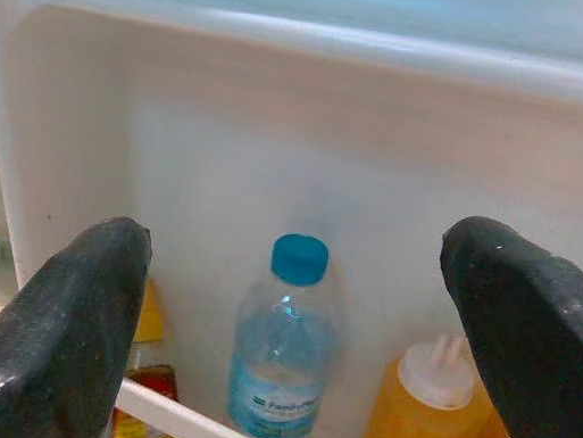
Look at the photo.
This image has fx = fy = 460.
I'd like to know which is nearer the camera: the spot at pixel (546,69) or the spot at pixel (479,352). spot at pixel (479,352)
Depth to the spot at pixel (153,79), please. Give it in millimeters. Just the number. 248
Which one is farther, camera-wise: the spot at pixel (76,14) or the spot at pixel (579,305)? spot at pixel (76,14)
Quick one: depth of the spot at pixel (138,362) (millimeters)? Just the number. 328
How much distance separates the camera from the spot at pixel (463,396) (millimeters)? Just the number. 234
